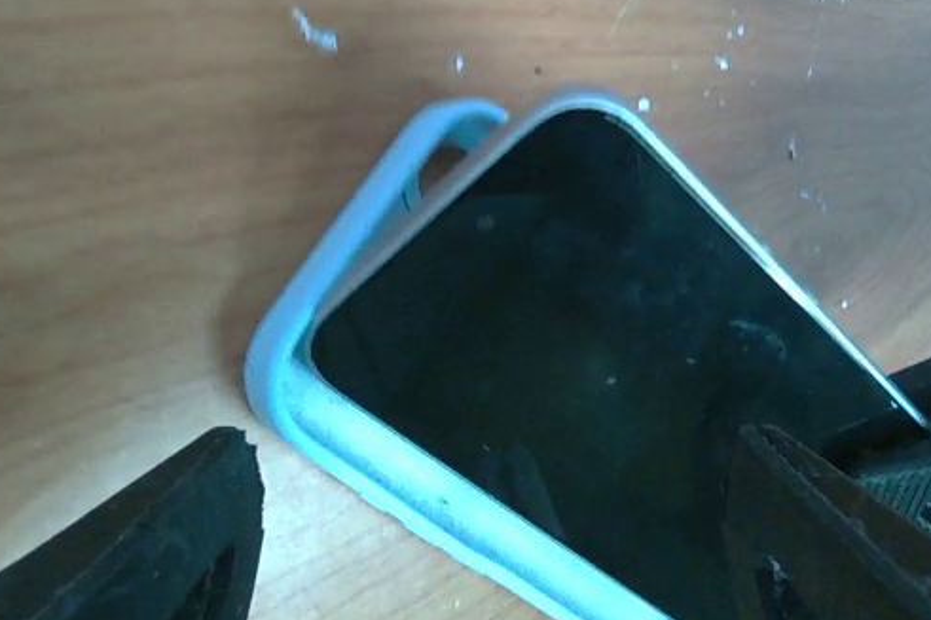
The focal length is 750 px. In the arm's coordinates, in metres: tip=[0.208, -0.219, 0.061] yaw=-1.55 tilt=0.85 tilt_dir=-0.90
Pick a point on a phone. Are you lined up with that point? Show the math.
Phone: pixel (562, 340)
Going straight down, the gripper lands at: (321, 410)
Gap right in the image ~ 0.031 m
Gap up in the image ~ 0.012 m
Image right, in the arm's axes = (cos(yaw), sin(yaw)) = (cos(-1.55), sin(-1.55)) = (0.021, -1.000)
Image up, in the arm's axes = (-sin(yaw), cos(yaw)) = (1.000, 0.021)
Move = gap right * image right + gap up * image up = 0.031 * (0.021, -1.000) + 0.012 * (1.000, 0.021) = (0.013, -0.031) m
New position = tip + move = (0.208, -0.219) + (0.013, -0.031) = (0.221, -0.250) m
Length of the move = sqrt(0.013**2 + (-0.031)**2) = 0.034 m
Lined up (within 0.02 m)? 0.034 >= 0.02, so no
